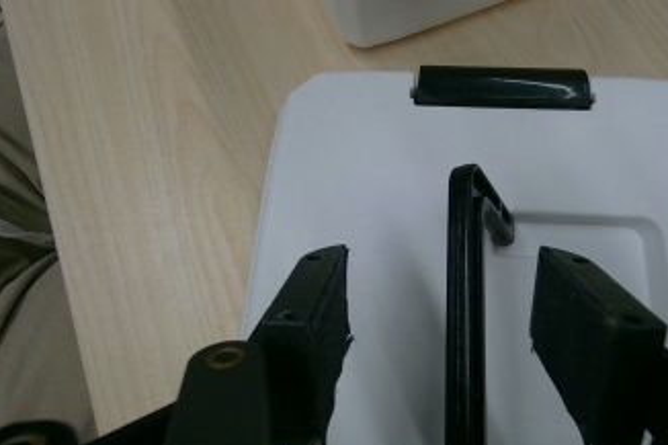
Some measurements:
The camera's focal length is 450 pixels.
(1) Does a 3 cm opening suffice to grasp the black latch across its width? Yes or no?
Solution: Yes
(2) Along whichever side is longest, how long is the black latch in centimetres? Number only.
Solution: 7.0
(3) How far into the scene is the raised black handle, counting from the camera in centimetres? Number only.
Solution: 9.2
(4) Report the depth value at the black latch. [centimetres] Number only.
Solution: 18.2
